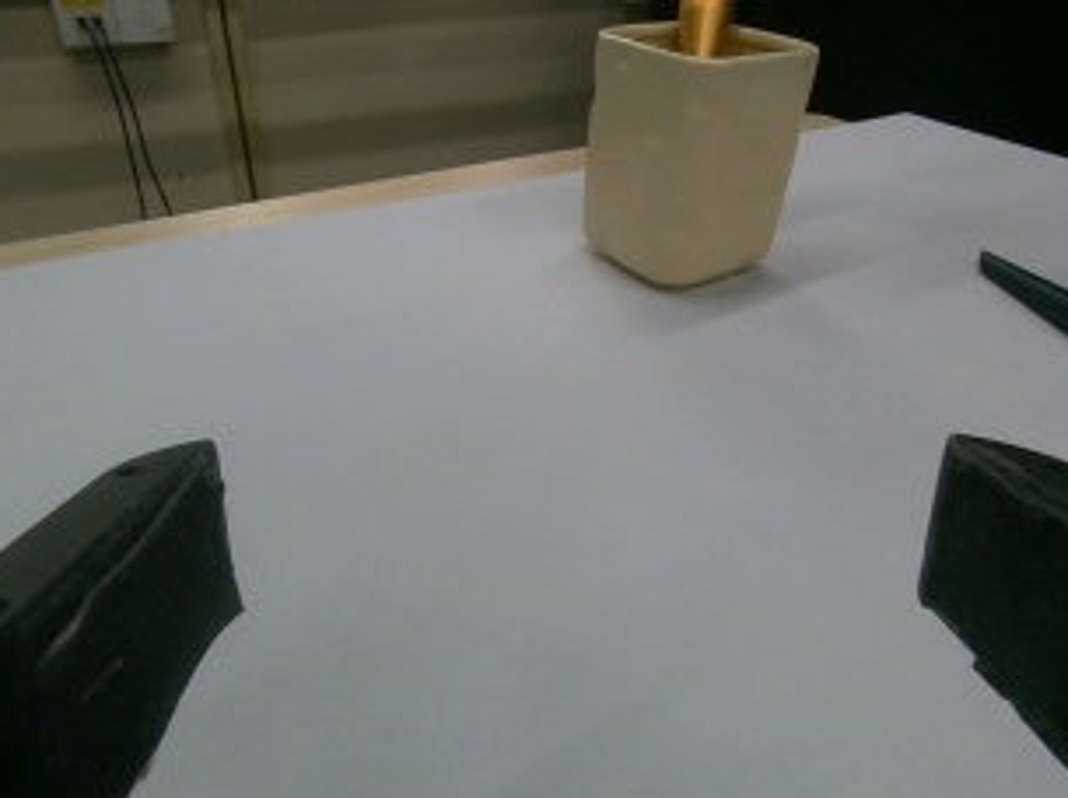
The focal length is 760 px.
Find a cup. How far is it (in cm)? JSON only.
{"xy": [698, 148], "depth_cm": 32.9}
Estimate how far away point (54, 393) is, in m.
0.30
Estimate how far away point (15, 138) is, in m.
1.21
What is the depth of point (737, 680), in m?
0.20
